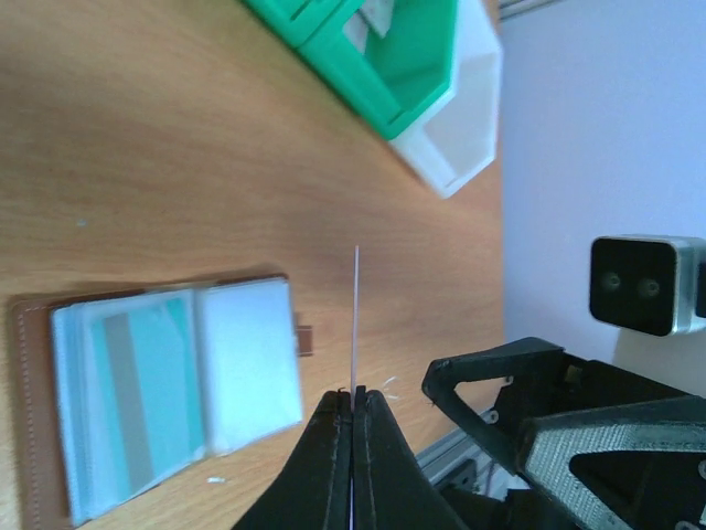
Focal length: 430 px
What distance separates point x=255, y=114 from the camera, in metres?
around 0.290 metres
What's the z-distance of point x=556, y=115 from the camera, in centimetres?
around 72.2 centimetres
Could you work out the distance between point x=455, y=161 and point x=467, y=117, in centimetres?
around 5.5 centimetres
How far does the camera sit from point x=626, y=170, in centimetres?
around 65.8 centimetres
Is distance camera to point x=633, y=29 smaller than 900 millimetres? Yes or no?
yes
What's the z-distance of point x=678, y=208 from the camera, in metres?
around 0.618 metres
